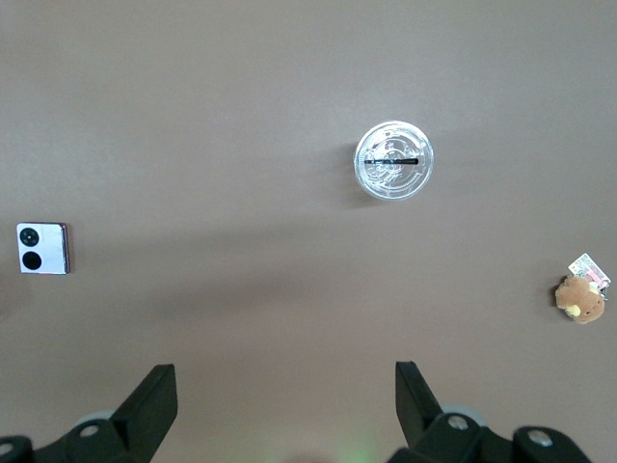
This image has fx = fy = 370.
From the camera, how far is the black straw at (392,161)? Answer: 45.2 centimeters.
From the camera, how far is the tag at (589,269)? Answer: 62.0 centimeters.
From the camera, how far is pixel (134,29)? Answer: 56.7 centimeters.
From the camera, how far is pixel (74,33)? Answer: 56.9 centimeters.
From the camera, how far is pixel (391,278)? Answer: 62.9 centimeters.
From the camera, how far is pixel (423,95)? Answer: 57.6 centimeters.
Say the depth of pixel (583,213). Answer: 60.4 centimeters.
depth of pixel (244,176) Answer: 60.3 centimeters.
